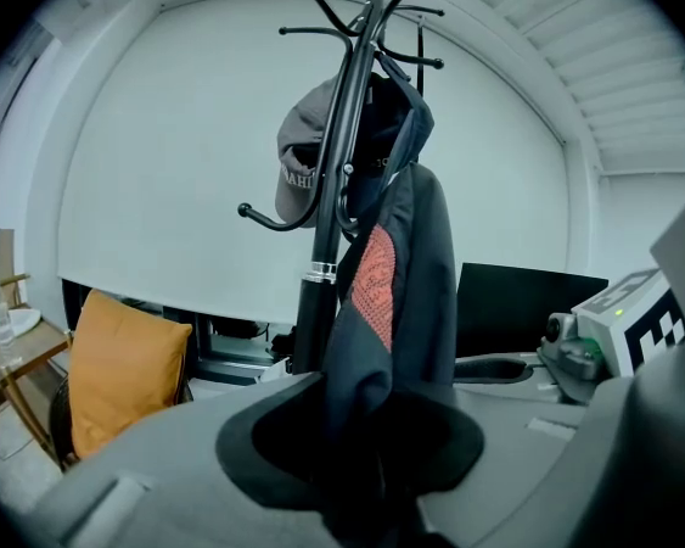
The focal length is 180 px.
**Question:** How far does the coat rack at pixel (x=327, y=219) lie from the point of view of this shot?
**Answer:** Approx. 0.208 m.

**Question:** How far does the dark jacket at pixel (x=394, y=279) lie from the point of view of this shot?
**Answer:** Approx. 0.099 m.

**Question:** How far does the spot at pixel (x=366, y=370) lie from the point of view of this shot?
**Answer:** Approx. 0.083 m.

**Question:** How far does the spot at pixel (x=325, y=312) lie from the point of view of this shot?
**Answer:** Approx. 0.219 m.

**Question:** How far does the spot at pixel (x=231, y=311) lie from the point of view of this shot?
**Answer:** Approx. 0.548 m.

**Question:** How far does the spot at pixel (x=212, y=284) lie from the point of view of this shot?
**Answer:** Approx. 0.530 m.

